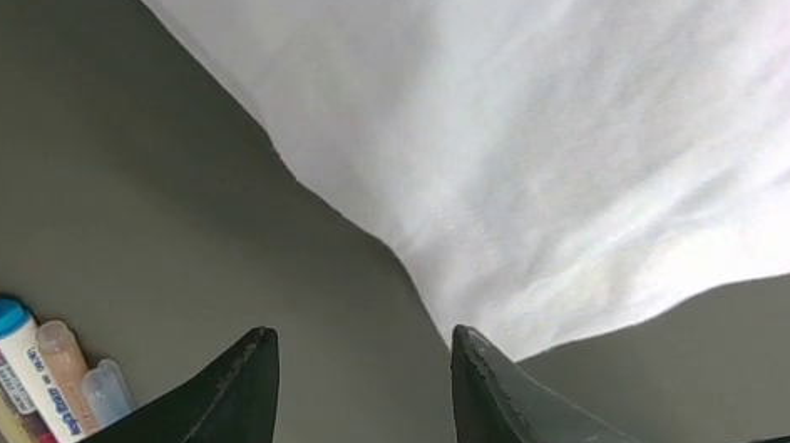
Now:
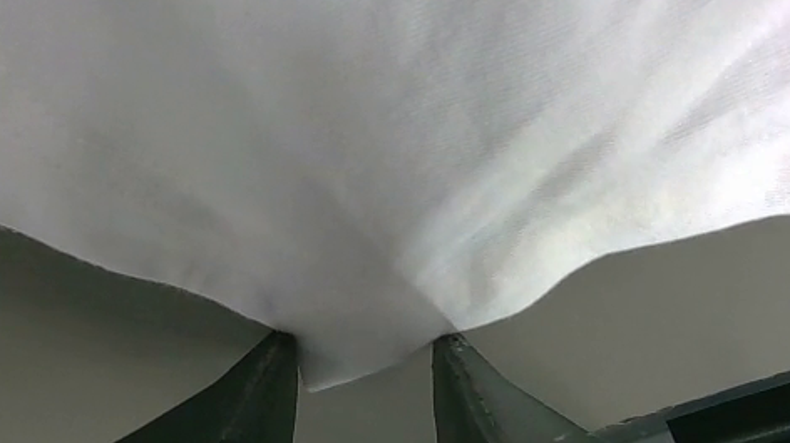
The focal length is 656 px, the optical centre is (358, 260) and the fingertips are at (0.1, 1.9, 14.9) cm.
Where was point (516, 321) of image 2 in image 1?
[641, 330]
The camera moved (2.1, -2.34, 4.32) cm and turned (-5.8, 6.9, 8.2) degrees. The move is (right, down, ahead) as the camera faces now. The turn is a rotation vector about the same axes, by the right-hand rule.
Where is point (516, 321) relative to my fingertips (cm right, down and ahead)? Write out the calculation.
Same point in image 1: (641, 330)
Lens distortion: small
With the camera's turn undone = (641, 330) rotated by (5.8, -6.9, -8.2) degrees = (553, 228)
Parallax in y = 228 - 321 = -93 px
Pixels from centre = 228 - 260 = -32 px
Depth = (focal length * move down - pixels from centre * move ahead) / parallax = (656 * (-2.34) - (-32) * 4.32) / (-93) = (-1535.04 - (-138.24)) / (-93) = -1396.8 / (-93) = 15.0 cm
Right of the camera = (x - centre x) * depth / focal length = (516 - 358) * 15.0 / 656 = 3.6 cm
Down from the camera = (y - centre y) * depth / focal length = (321 - 260) * 15.0 / 656 = 1.4 cm
Offset = (right, down, depth) - fingertips = (3.6, 1.4, 15.0) - (0.1, 1.9, 14.9) = (3.5, -0.5, 0.1) cm
If I closed now, would that point be between the fingertips? maybe
